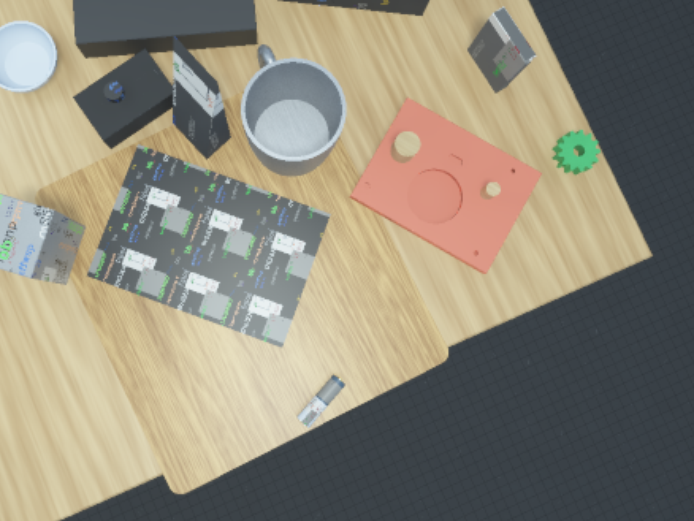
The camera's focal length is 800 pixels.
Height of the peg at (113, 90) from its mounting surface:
1.0 centimeters
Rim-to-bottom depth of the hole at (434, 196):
0.7 centimeters
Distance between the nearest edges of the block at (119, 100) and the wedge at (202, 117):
1.0 centimeters
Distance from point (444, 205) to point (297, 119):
15.5 centimeters
